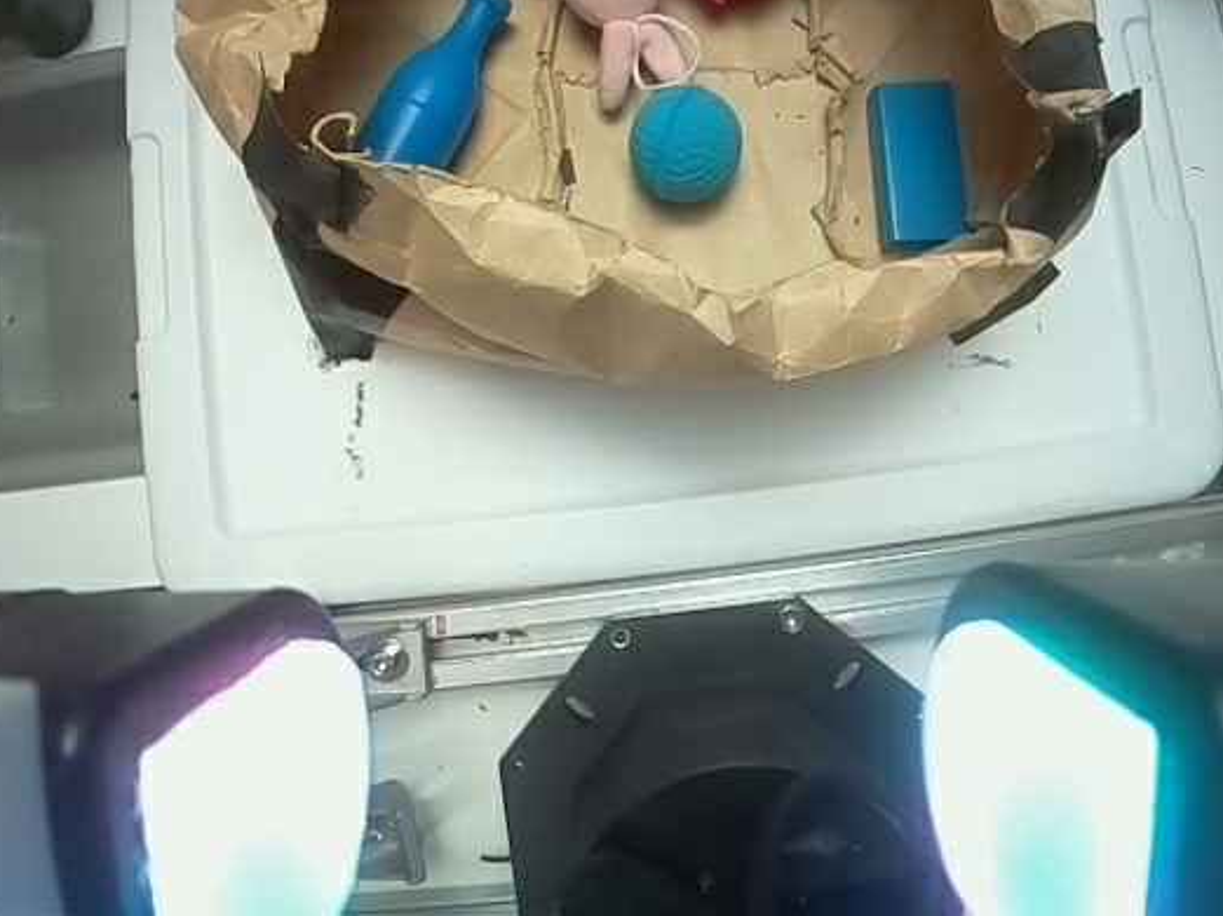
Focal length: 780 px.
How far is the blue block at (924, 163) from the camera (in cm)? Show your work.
Physical span ≈ 3.2 cm
Endpoints: (876, 169), (960, 160)
Apparent span = √((960 - 876)² + (169 - 160)²) = 84 px
Distance from the camera = focal length · physical span / apparent span = 780 · 3.2 / 84 = 29.7 cm
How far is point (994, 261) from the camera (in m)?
0.182
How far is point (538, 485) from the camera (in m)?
0.295
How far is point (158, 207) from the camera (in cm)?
30.4
